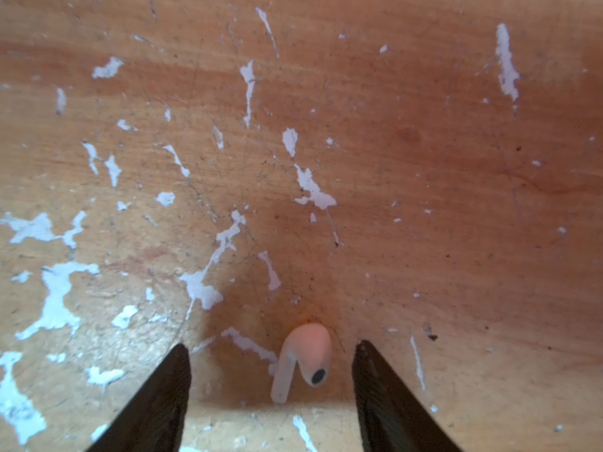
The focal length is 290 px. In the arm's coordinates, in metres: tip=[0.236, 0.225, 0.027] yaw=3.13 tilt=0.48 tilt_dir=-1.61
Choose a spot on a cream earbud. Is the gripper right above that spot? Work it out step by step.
Cream earbud: pixel (307, 346)
Going straight down, the gripper lands at: (270, 334)
Offset right in the image ≈ 0.014 m
Offset up in the image ≈ -0.002 m
Image right, in the arm's axes = (cos(yaw), sin(yaw)) = (cos(3.13), sin(3.13)) = (-1.000, 0.012)
Image up, in the arm's axes = (-sin(yaw), cos(yaw)) = (-0.012, -1.000)
Move = offset right × image right + offset up × image up = 0.014 × (-1.000, 0.012) + (-0.002) × (-0.012, -1.000) = (-0.014, 0.002) m
New position = tip + move = (0.236, 0.225) + (-0.014, 0.002) = (0.222, 0.227) m
Length of the move = √((-0.014)² + 0.002²) = 0.014 m
Lined up (within 0.02 m)? 0.014 < 0.02, so yes
